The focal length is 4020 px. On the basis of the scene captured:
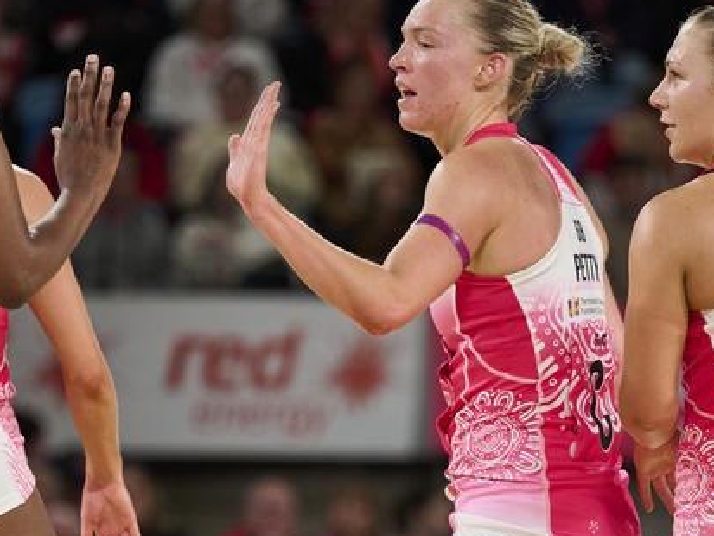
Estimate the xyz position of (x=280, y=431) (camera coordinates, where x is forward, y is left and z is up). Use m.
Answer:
(19.62, 0.37, -0.80)

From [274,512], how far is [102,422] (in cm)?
983

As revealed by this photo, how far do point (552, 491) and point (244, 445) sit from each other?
11650 mm

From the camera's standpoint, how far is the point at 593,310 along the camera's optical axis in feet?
27.5

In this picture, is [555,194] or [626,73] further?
[626,73]

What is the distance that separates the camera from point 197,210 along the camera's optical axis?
20.5 meters

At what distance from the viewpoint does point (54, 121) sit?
22.5 meters

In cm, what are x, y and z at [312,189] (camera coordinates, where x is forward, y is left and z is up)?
(2067, 23, 40)

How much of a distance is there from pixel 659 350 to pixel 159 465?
40.5ft

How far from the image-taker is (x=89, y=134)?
738 cm

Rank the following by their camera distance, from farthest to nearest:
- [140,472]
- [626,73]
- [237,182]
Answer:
[626,73]
[140,472]
[237,182]

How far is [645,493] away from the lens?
867 cm

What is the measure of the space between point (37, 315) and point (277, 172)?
1196cm

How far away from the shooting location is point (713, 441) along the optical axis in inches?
309

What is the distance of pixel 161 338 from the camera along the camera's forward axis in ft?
65.3

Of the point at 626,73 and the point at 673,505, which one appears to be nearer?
the point at 673,505

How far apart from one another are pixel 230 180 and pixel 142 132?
13777 millimetres

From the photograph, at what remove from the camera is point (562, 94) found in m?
21.8

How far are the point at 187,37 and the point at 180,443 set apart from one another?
12.0 feet

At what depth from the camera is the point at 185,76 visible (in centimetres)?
2261

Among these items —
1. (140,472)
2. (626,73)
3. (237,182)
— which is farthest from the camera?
(626,73)

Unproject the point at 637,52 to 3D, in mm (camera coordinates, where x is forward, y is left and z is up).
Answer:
(22230, -1548, 1190)

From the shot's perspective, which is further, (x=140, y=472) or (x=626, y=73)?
(x=626, y=73)
